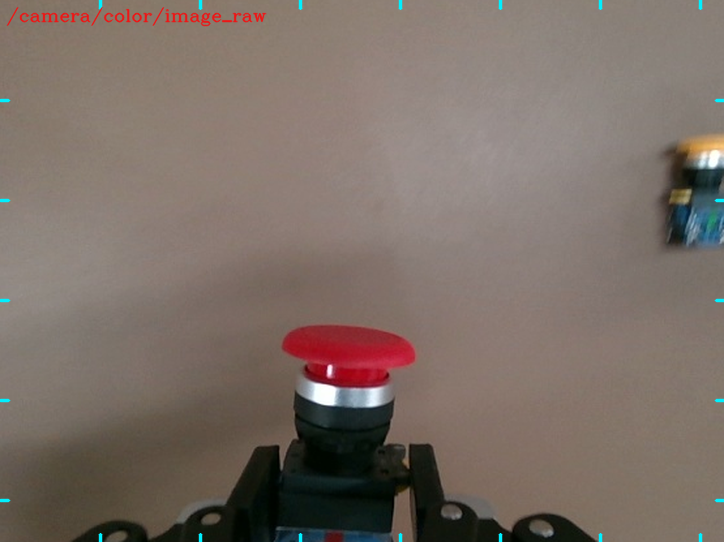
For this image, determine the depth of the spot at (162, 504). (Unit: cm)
42.2
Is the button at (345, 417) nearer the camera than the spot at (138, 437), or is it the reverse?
button at (345, 417)
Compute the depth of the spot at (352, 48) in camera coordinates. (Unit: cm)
38.0
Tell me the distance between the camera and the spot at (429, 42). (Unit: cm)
37.8
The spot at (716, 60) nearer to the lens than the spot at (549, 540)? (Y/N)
N.
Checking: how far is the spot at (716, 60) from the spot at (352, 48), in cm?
27.4
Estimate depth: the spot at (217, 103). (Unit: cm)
38.6
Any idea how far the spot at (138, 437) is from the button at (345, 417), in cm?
34.3
